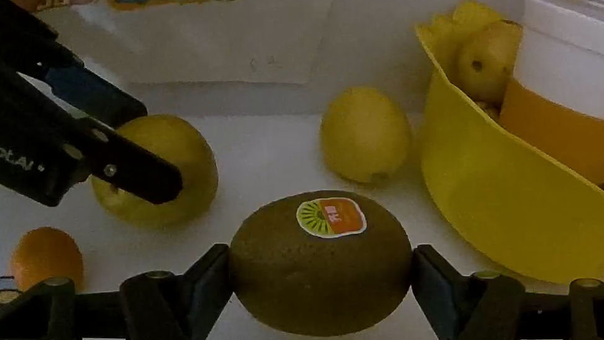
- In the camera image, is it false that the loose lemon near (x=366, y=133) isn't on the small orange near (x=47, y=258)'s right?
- yes
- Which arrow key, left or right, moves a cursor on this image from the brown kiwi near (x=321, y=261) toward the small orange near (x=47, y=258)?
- left
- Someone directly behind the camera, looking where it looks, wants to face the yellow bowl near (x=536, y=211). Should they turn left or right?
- right
